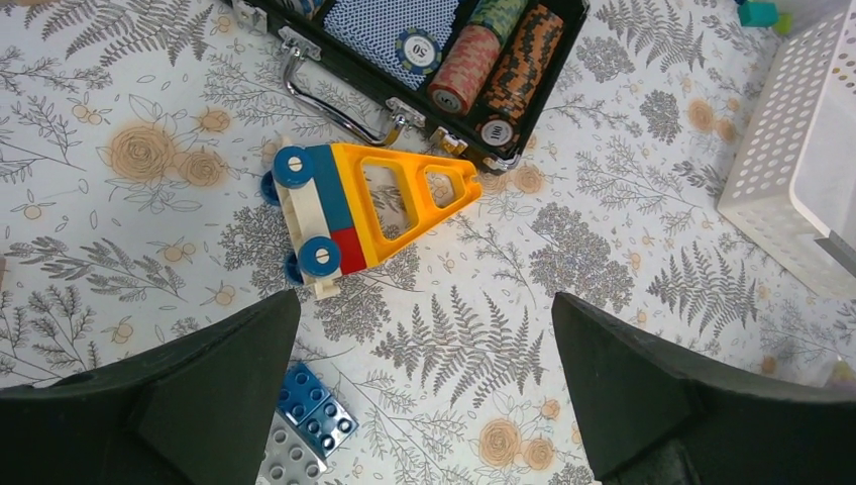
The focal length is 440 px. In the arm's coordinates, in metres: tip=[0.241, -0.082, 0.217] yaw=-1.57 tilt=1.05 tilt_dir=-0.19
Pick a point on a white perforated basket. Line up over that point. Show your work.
White perforated basket: at (785, 201)
Spot straight below the gripper: (342, 307)
Error right in the picture ≈ 0.406 m
Error up in the picture ≈ 0.102 m
Picture right, in the arm's axes = (cos(yaw), sin(yaw)) = (cos(-1.57), sin(-1.57)) = (0.001, -1.000)
Picture up, in the arm's axes = (-sin(yaw), cos(yaw)) = (1.000, 0.001)
Move = error right · picture right + error up · picture up = 0.406 · (0.001, -1.000) + 0.102 · (1.000, 0.001) = (0.102, -0.406) m
Goal = tip + move = (0.241, -0.082) + (0.102, -0.406) = (0.343, -0.488) m
Distance to move = √(0.102² + (-0.406)²) = 0.419 m
Lined up to begin with (within 0.02 m)? 0.419 ≥ 0.02, so no
